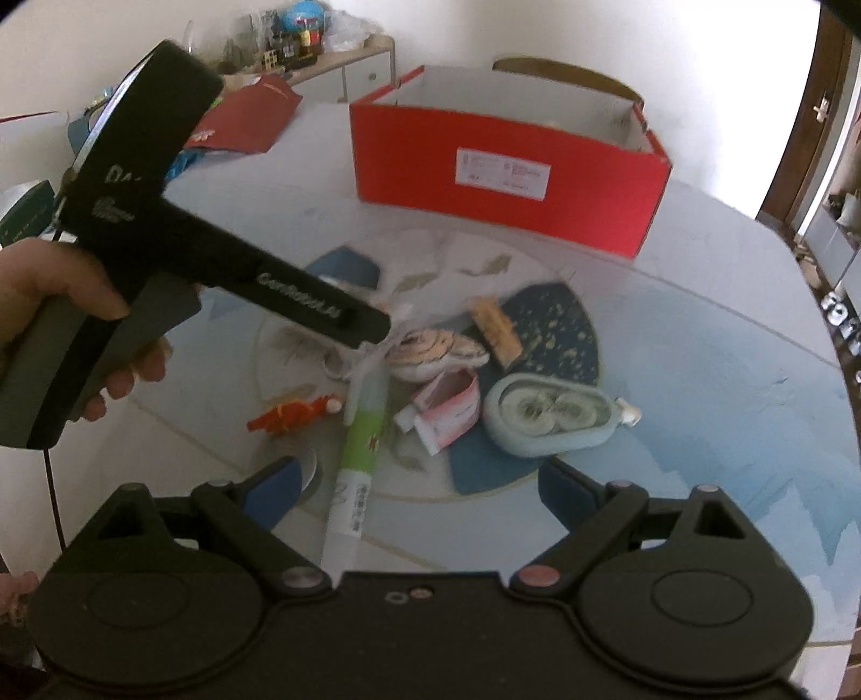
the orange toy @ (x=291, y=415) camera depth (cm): 20.7
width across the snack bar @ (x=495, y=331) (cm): 2.1
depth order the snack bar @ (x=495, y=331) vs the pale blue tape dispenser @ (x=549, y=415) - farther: snack bar
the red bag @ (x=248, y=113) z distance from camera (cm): 48.6
